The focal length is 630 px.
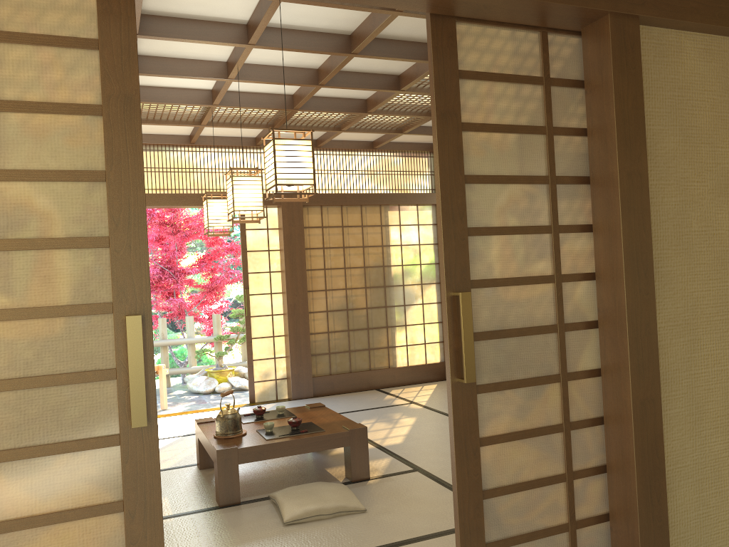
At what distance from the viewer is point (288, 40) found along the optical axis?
4.20 meters

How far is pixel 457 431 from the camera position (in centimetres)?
212

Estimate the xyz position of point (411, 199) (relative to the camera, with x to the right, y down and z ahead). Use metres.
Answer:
(0.58, -0.92, 7.83)

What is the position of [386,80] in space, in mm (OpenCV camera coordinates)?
(187, -1611, 5264)

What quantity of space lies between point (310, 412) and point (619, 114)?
3348 mm

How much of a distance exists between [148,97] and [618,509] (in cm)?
462

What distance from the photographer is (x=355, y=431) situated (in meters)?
4.20

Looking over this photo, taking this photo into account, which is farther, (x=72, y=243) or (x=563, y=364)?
(x=563, y=364)

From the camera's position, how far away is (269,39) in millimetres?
4150

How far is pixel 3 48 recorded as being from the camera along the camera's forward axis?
5.39 ft

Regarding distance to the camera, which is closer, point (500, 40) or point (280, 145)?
point (500, 40)

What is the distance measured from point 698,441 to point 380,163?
5.86m

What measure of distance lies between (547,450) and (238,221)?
2895 millimetres

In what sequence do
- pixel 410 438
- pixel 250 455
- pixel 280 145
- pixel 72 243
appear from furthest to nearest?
1. pixel 410 438
2. pixel 250 455
3. pixel 280 145
4. pixel 72 243

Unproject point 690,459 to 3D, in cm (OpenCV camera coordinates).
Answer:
(122, 69, 236)

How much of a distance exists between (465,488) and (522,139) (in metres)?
1.23

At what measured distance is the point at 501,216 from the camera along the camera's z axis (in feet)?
7.28

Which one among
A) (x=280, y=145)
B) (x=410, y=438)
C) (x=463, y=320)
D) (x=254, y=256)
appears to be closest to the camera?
(x=463, y=320)

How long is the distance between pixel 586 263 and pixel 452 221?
23.5 inches

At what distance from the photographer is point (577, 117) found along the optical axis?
2.36m

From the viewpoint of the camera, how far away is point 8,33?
1.64 metres

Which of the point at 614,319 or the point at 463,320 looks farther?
the point at 614,319

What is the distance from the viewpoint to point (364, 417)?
6081 millimetres
